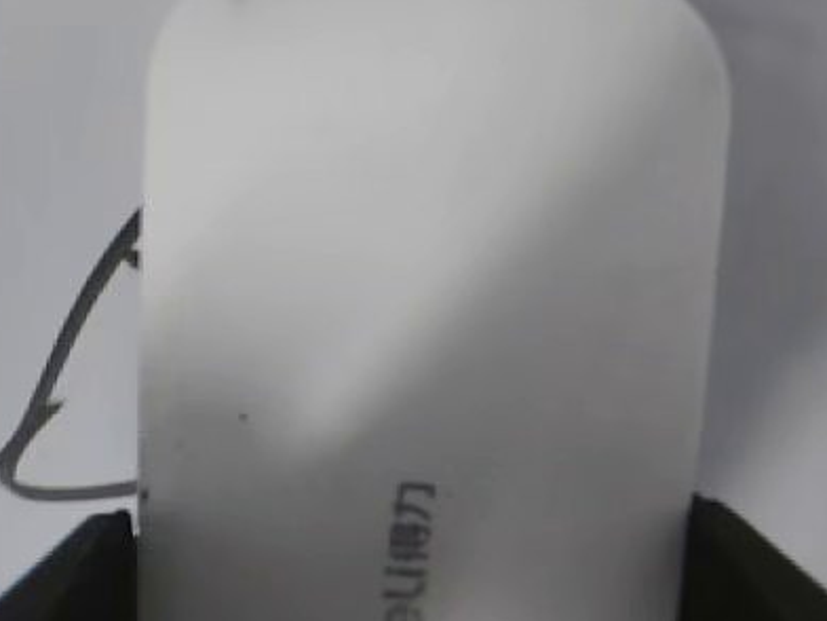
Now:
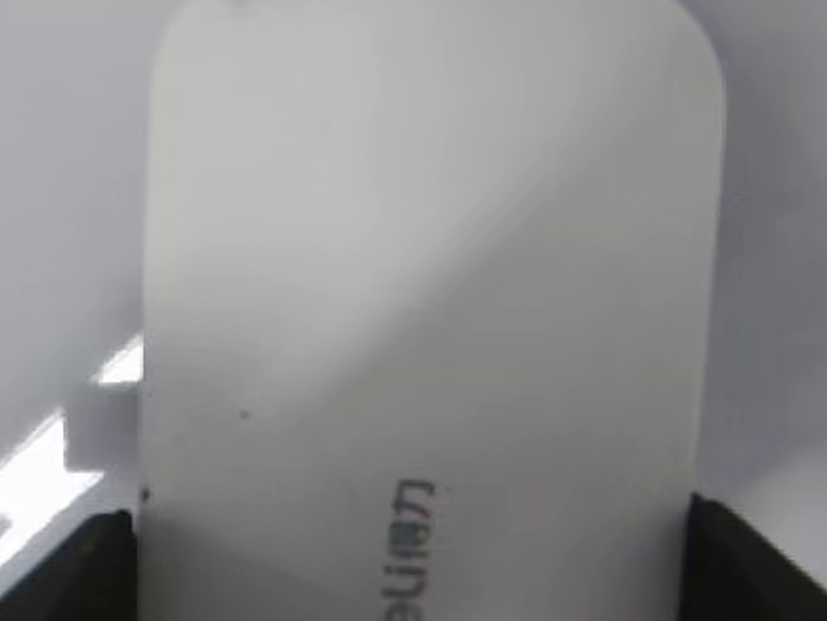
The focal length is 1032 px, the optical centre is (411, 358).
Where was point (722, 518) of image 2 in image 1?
on the gripper
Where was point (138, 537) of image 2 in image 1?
on the gripper
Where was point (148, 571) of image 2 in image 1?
on the gripper
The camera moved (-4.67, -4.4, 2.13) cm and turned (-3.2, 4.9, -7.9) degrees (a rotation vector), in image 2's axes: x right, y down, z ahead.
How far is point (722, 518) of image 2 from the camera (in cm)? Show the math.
In image 1: it moves with the camera, so can't triangulate
Depth by eye: about 11.2 cm
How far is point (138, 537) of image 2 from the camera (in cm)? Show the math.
In image 1: it moves with the camera, so can't triangulate
Depth by eye: about 11.3 cm
